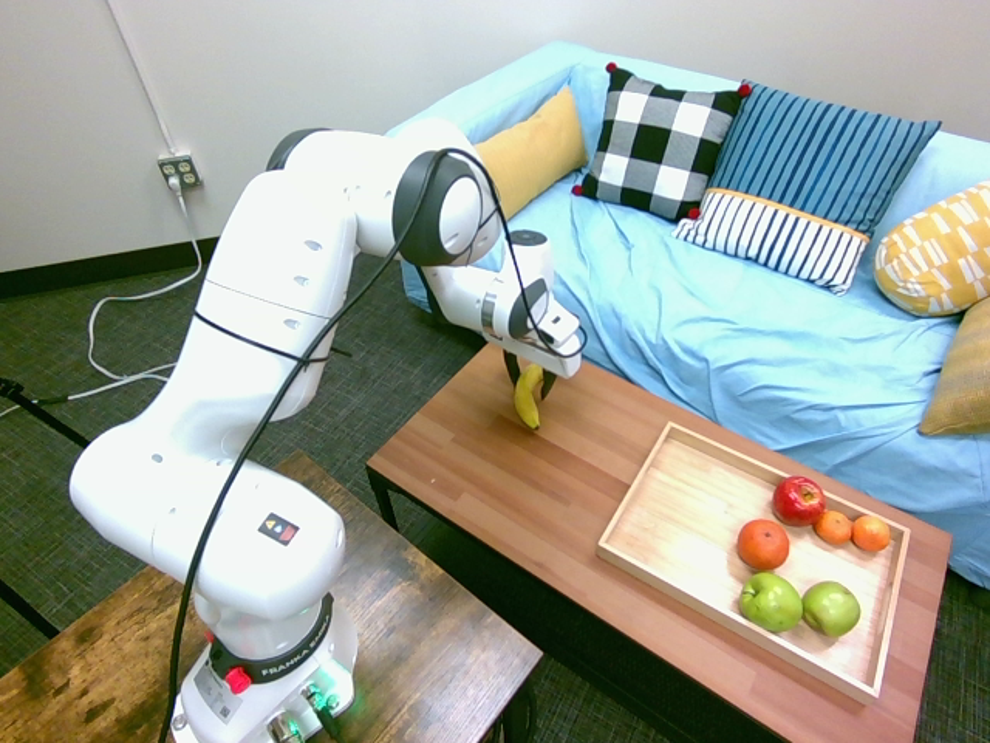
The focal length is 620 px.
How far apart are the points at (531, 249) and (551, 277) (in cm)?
7.5
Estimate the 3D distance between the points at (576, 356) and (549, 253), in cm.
19.9
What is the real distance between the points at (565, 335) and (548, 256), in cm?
14.2
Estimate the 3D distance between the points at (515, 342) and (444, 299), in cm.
22.8
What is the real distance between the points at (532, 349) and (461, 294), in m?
0.22
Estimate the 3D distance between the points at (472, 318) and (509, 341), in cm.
20.1
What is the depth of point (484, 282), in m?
0.96
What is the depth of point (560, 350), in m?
1.06
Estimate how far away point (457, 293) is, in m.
0.96
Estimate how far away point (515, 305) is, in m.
0.93
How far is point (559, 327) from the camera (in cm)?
105.4
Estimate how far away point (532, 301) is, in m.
0.94
